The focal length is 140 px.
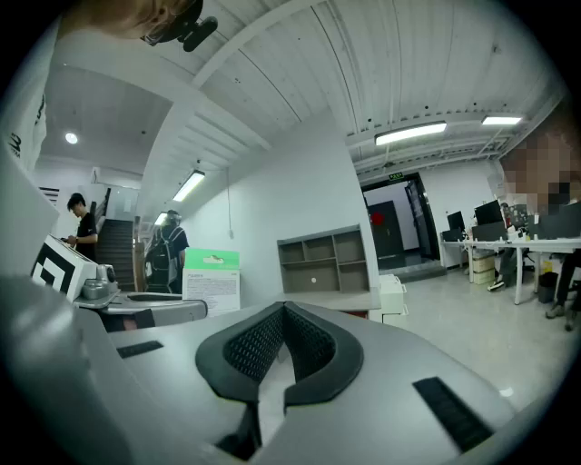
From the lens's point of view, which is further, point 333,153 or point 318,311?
point 333,153

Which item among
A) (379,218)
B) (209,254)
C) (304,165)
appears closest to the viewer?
(209,254)

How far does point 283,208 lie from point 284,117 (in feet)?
3.999

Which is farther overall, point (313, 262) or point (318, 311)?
point (313, 262)

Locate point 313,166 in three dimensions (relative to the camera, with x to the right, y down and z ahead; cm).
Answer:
(28.8, -74.3, 143.8)

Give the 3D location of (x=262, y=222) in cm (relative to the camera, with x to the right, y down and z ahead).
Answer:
(-32.6, -13.7, 174.9)

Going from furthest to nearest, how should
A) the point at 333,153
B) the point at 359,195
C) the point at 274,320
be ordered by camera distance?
the point at 333,153
the point at 359,195
the point at 274,320

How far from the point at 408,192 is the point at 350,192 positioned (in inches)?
146.07

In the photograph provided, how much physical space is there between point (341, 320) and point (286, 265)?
1475 millimetres

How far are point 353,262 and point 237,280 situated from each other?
1132 millimetres

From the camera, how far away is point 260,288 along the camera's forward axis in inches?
67.22

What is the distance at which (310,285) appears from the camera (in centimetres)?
139.3

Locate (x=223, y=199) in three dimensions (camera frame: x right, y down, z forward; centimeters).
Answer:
(-111.7, -58.0, 222.2)

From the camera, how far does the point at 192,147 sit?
1.542m

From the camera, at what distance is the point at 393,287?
4.310ft

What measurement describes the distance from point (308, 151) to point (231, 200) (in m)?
1.380

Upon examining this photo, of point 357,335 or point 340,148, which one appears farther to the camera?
point 340,148

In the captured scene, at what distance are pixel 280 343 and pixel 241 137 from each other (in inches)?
87.18

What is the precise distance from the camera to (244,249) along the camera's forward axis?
1.890 m

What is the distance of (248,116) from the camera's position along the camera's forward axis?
1.359m

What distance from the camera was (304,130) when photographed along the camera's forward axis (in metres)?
1.518

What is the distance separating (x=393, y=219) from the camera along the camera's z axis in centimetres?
401.6

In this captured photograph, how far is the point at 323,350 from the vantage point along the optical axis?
0.064 m
